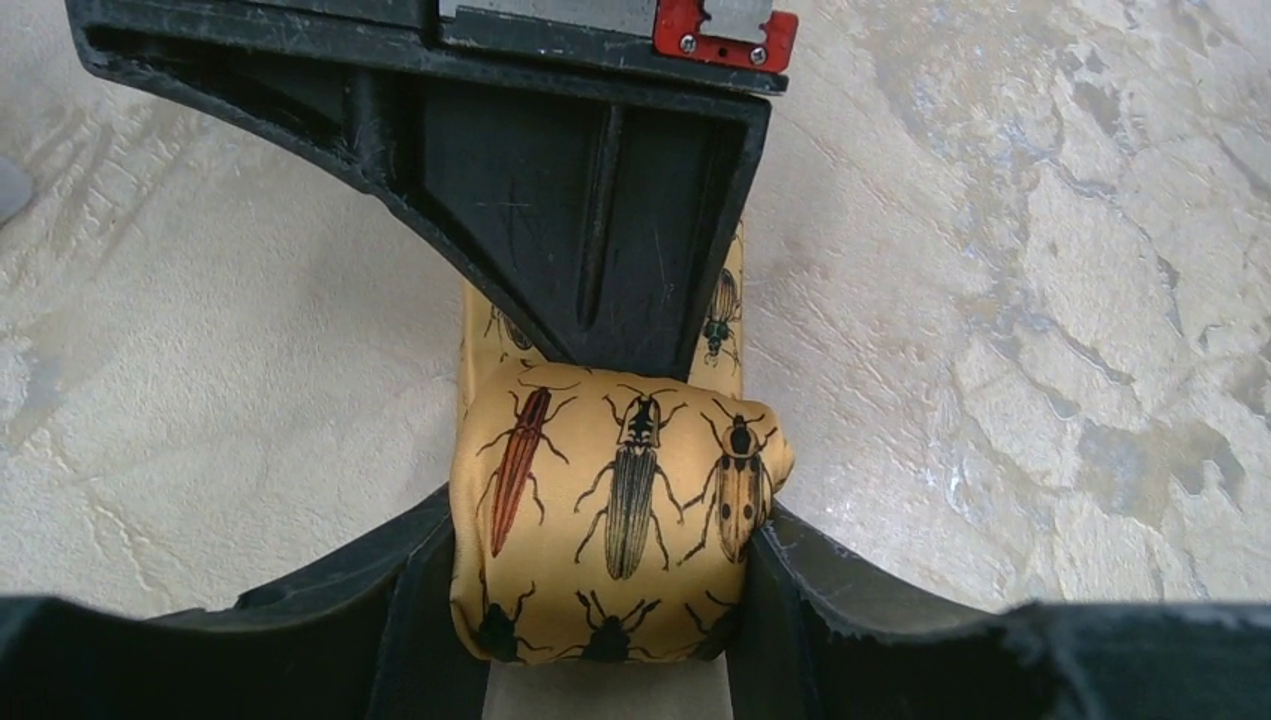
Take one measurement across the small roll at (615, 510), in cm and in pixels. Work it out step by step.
True span ≈ 5.0 cm
Edge pixels: (596, 659), (634, 375)
Apparent span = √((634 − 596)² + (659 − 375)²) = 287 px
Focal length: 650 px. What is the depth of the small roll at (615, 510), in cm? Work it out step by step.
Depth = focal length × true span ÷ apparent span = 650 × 5.0 ÷ 287 = 11.3 cm
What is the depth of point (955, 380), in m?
0.177
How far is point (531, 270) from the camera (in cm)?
12.0
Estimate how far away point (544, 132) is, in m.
0.107
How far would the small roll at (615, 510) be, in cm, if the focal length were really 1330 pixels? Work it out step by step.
Depth = focal length × true span ÷ apparent span = 1330 × 5.0 ÷ 287 = 23.2 cm
